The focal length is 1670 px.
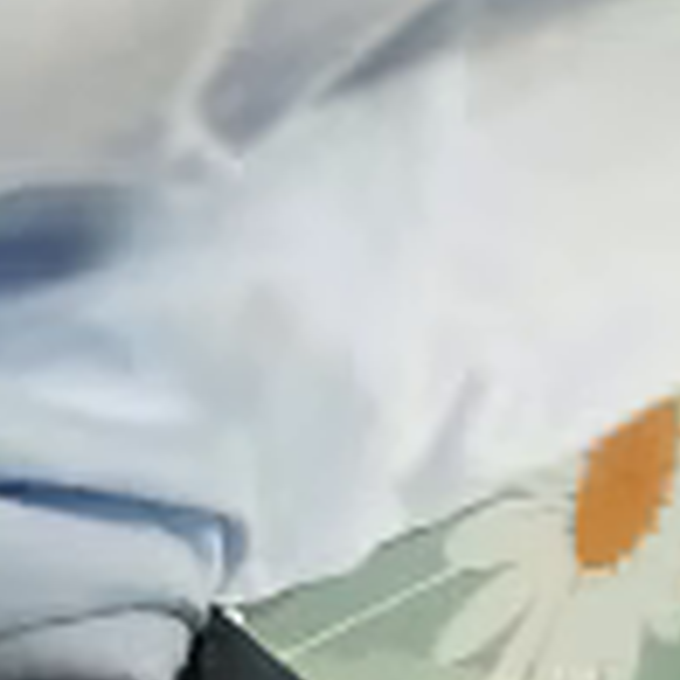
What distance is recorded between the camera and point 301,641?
0.889 feet

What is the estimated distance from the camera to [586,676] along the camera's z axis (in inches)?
14.03

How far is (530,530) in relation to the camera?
0.318 m

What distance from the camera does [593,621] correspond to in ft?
1.151

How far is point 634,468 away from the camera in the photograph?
34.3 cm

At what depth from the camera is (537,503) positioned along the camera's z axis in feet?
1.039

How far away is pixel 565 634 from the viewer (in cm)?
34.3

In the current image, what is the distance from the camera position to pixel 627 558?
35.4 cm

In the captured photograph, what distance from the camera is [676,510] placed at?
0.365 meters
